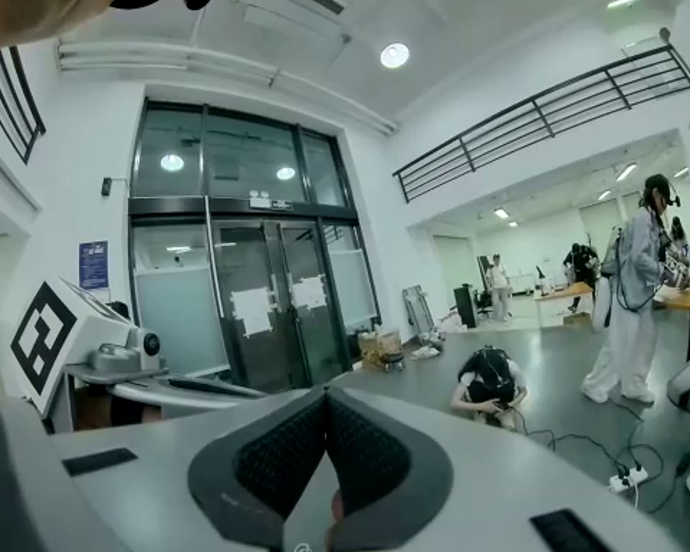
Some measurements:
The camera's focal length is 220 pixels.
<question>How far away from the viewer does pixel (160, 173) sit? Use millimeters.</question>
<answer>2057 millimeters or so.</answer>
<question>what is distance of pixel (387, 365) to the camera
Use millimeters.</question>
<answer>Pixel (387, 365) sits about 2923 millimeters away.</answer>
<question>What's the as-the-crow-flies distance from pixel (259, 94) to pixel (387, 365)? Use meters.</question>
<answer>About 4.738 meters apart.</answer>
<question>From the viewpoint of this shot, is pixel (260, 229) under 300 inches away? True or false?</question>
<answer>True</answer>
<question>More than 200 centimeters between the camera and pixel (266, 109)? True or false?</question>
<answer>True</answer>
